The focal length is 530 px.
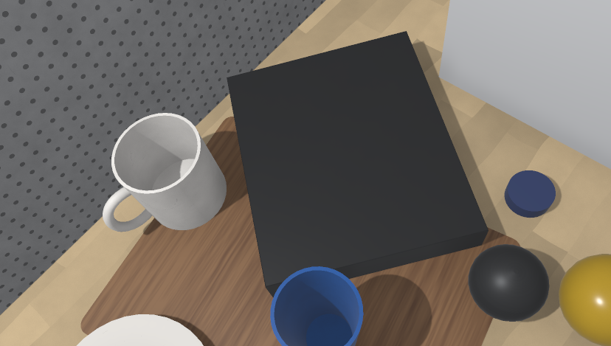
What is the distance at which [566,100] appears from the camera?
49.8cm

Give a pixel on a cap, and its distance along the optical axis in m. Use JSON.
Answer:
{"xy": [530, 193], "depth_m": 0.510}

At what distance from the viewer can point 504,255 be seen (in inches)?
17.36

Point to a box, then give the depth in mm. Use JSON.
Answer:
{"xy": [350, 163], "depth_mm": 522}

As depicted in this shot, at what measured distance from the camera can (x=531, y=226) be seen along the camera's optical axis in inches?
20.17

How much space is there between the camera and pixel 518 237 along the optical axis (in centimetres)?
50.9

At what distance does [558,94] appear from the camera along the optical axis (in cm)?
49.8

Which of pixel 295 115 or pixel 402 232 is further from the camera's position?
pixel 295 115

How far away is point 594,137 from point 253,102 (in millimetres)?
341

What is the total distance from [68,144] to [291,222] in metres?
0.456

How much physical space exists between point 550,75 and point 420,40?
182 millimetres

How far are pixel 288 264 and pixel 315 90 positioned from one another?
192 millimetres

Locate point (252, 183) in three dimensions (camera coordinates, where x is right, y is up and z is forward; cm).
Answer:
(-5.2, -1.0, 52.6)

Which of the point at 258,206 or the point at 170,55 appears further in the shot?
the point at 170,55

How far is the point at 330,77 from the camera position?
57.3cm

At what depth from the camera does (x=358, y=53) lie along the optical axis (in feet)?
1.910

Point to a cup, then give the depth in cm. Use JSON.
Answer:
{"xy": [316, 311], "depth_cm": 48.4}

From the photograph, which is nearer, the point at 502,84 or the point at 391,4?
the point at 502,84

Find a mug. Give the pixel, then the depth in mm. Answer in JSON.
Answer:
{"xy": [160, 165], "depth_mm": 581}

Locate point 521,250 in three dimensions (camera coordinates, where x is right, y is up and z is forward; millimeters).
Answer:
(181, -65, 446)

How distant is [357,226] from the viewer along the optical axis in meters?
0.491
